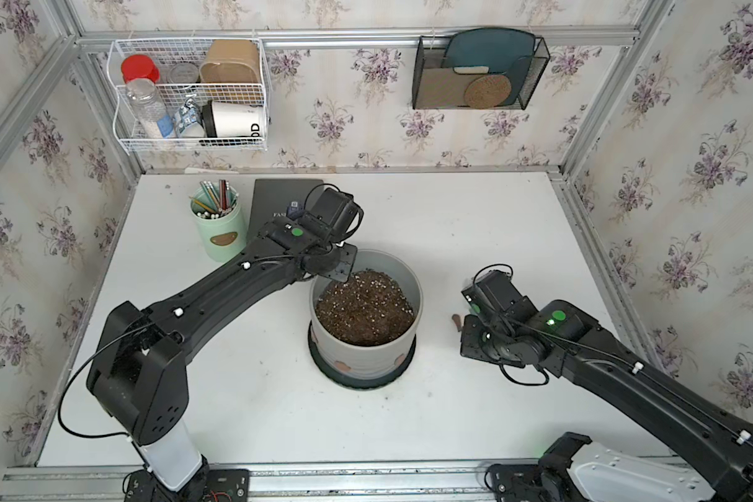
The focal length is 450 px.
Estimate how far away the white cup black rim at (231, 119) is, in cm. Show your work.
Opposite edges: (200, 119), (262, 119)
Physical size ~ 12.5 cm
Apparent size = 262 - 200 = 62 px
Distance = focal length * physical size / apparent size = 450 * 12.5 / 62 = 90.7 cm
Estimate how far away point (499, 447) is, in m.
0.80
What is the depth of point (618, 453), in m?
0.61
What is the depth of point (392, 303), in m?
0.86
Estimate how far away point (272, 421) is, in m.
0.94
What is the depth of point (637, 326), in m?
1.00
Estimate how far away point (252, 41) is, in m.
0.94
